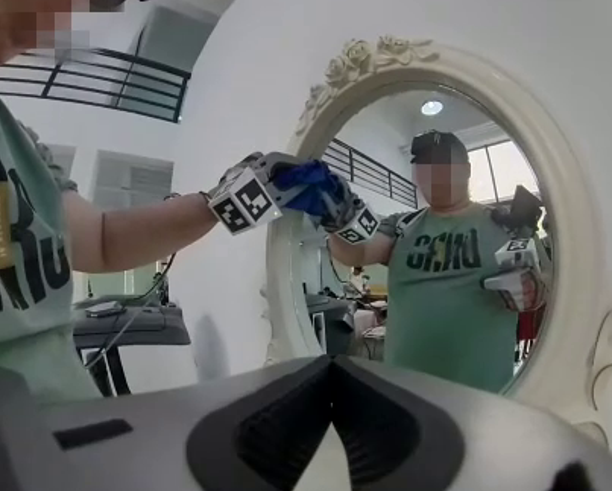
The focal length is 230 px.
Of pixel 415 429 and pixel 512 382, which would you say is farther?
pixel 512 382

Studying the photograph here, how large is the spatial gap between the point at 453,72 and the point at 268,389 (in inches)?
14.14

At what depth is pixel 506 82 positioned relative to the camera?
0.165 m

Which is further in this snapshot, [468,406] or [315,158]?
[315,158]

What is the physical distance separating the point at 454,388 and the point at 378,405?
0.096ft

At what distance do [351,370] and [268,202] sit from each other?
29.9cm

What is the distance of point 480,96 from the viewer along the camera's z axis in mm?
196

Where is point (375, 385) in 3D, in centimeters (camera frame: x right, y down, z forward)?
(2.5, 5.3, 7.6)

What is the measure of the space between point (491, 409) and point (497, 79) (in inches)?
12.14

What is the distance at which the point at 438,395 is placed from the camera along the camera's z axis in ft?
0.208

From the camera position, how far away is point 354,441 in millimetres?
81

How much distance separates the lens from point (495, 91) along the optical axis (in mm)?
175

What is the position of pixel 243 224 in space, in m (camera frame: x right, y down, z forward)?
(-0.093, -0.031, 0.338)

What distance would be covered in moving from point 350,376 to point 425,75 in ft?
1.209

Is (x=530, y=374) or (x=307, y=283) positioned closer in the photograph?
(x=530, y=374)

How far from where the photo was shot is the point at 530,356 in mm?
153

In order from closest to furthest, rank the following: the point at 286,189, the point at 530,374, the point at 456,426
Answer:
the point at 456,426
the point at 530,374
the point at 286,189

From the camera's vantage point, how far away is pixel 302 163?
42.5 centimetres

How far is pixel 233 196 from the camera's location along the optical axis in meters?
0.311

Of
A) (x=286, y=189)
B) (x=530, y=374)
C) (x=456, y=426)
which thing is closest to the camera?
(x=456, y=426)

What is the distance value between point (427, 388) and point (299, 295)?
0.391m

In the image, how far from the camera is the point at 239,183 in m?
0.318

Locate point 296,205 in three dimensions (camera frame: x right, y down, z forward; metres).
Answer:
(-0.018, -0.077, 0.449)
